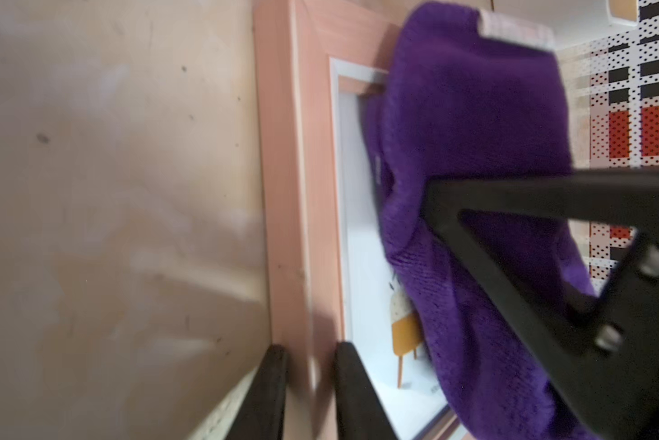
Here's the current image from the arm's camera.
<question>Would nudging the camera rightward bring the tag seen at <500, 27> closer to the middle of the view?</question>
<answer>Yes</answer>
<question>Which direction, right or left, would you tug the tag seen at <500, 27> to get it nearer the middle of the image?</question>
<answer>Left</answer>
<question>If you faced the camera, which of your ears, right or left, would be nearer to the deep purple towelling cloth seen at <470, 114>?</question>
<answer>Left</answer>
